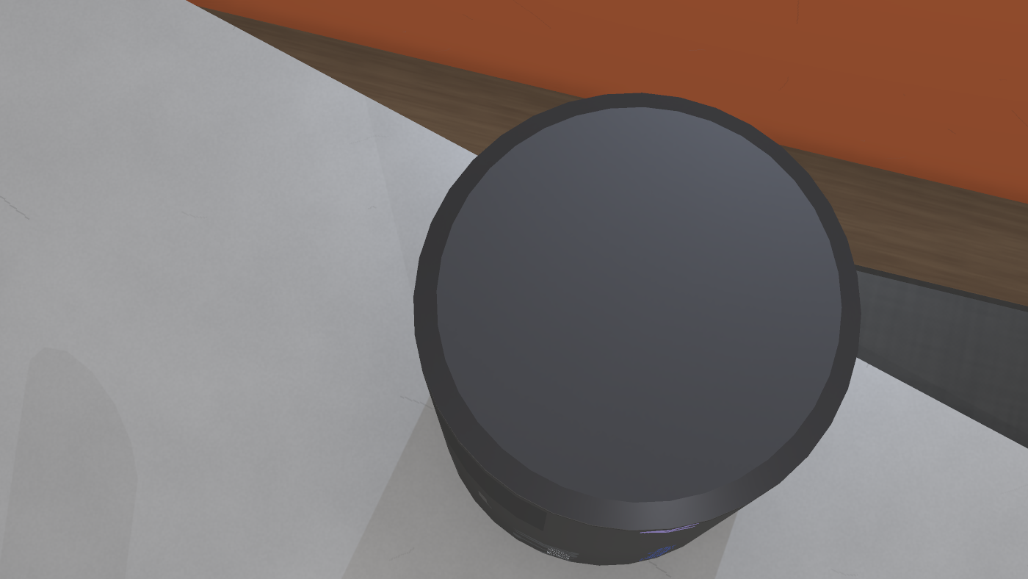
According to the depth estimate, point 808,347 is 25.5 cm from the camera.
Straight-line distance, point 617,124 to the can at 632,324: 3.4 cm.
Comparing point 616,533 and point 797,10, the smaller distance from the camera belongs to point 616,533.
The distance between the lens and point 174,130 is 38.0 cm.
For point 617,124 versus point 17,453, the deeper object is point 17,453.
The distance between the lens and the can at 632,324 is 25.6 cm.
